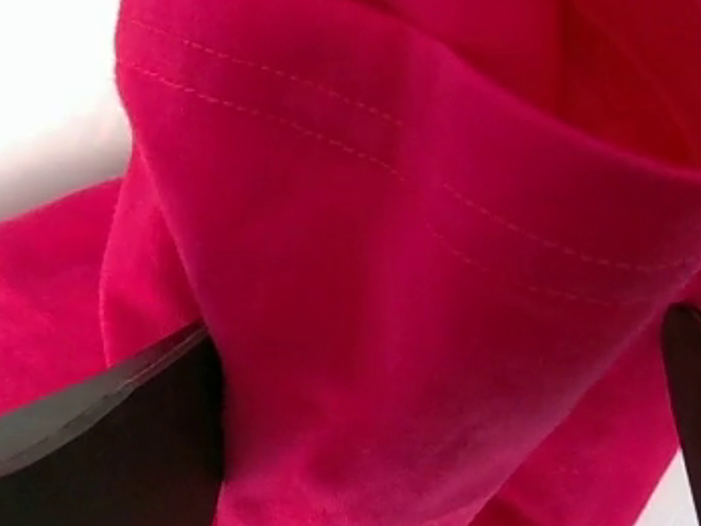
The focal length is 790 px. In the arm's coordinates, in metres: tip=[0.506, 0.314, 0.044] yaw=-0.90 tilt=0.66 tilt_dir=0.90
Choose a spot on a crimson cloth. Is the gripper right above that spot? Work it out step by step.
Crimson cloth: pixel (571, 7)
Spot straight below the gripper: (455, 318)
Gap right in the picture ≈ 0.021 m
Gap up in the picture ≈ 0.056 m
Picture right, in the arm's axes = (cos(yaw), sin(yaw)) = (cos(-0.90), sin(-0.90)) = (0.622, -0.783)
Picture up, in the arm's axes = (-sin(yaw), cos(yaw)) = (0.783, 0.622)
Move = gap right · picture right + gap up · picture up = 0.021 · (0.622, -0.783) + 0.056 · (0.783, 0.622) = (0.057, 0.018) m
Goal = tip + move = (0.506, 0.314) + (0.057, 0.018) = (0.563, 0.332) m
Distance to move = √(0.057² + 0.018²) = 0.060 m
Lined up (within 0.02 m)? 0.060 ≥ 0.02, so no
